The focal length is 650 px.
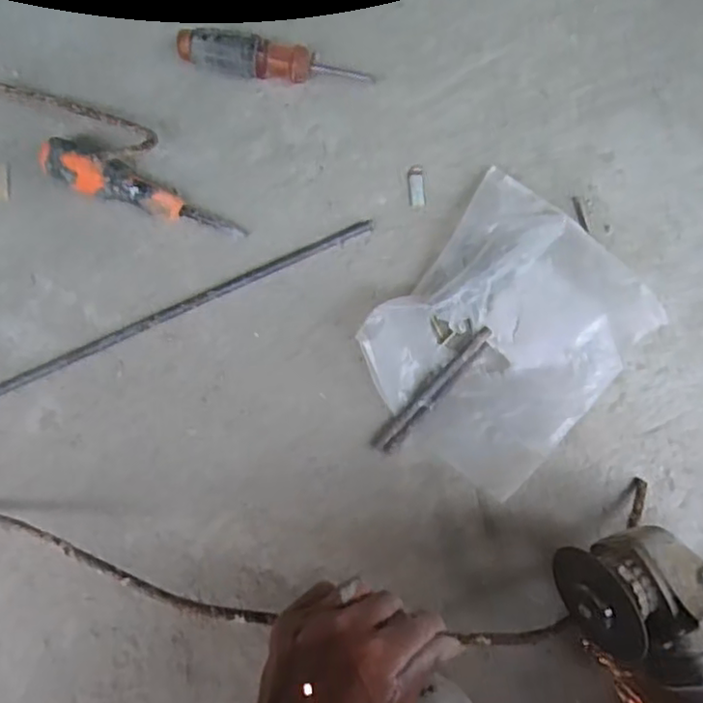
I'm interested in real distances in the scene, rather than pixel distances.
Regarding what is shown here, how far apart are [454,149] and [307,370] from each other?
211 mm

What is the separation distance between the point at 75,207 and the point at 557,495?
1.391 ft

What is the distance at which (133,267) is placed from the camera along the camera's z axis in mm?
511

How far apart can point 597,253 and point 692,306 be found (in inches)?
3.57

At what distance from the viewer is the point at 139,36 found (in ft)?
1.778

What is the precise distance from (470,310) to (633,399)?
0.452 ft

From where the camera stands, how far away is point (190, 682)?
0.457 meters

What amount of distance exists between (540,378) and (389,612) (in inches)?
7.75

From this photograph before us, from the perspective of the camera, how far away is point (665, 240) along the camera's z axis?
1.653 feet

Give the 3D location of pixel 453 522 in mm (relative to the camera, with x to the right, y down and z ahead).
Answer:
(74, 124, 473)

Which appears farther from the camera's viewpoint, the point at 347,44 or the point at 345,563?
the point at 347,44

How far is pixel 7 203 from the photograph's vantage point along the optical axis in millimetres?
517

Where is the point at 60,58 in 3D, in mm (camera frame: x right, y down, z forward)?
(-240, -241, 539)

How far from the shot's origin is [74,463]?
48.2 cm

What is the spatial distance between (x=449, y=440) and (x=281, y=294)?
16.7 centimetres

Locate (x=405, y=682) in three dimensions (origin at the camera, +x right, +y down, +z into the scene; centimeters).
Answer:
(3.0, 18.6, 36.9)

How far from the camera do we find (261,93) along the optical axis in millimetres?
530

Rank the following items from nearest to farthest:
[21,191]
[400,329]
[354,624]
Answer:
[354,624], [400,329], [21,191]

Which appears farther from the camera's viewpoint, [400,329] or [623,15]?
[623,15]

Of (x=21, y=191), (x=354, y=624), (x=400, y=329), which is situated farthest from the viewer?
(x=21, y=191)

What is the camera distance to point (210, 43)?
50.7 cm

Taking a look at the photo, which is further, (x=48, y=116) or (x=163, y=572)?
(x=48, y=116)

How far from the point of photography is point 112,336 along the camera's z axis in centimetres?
49.1
